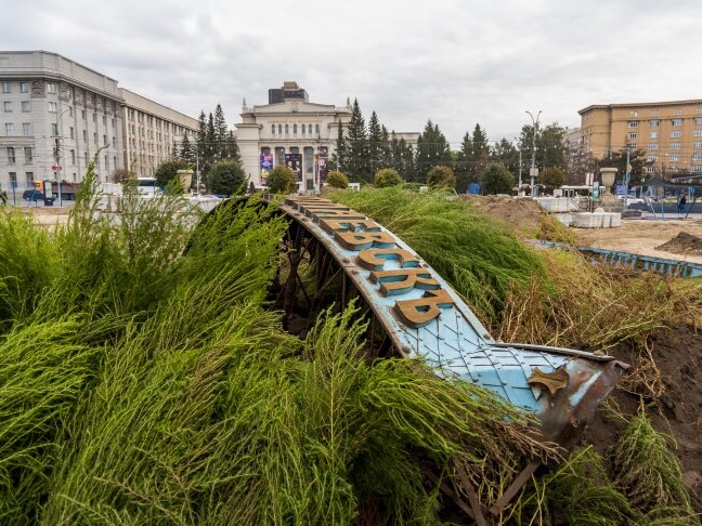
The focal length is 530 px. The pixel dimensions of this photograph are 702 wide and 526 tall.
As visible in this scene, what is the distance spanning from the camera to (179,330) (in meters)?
2.92

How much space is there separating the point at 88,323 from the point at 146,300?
0.44 m

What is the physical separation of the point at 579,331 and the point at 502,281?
0.87 metres

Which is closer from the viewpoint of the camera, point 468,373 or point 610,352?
point 468,373

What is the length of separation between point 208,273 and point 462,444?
191 centimetres

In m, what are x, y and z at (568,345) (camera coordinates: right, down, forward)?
(1.84, 0.70, 4.51)

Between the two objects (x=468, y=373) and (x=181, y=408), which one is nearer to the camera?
(x=181, y=408)

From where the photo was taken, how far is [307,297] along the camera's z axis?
580cm

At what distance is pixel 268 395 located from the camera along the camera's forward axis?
2.54 m

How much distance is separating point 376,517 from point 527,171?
75787 millimetres

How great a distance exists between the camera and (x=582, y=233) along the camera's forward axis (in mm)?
21343

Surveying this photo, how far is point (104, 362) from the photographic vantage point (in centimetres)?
263

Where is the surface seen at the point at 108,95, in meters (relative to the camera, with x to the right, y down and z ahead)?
(-35.20, -24.33, 76.01)

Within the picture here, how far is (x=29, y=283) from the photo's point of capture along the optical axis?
301cm

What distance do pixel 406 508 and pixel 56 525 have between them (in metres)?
1.47

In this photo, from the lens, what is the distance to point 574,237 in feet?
49.8

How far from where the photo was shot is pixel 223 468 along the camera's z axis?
2162 mm

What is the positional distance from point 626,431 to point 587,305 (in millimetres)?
1967

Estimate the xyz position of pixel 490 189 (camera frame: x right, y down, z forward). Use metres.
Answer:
(11.83, -6.22, 45.12)

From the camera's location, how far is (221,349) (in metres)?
2.76

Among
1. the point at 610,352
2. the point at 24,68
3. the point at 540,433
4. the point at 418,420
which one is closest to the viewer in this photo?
the point at 418,420

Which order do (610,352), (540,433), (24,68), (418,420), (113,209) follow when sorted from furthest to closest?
(24,68)
(610,352)
(113,209)
(540,433)
(418,420)

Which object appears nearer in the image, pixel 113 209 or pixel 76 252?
pixel 76 252
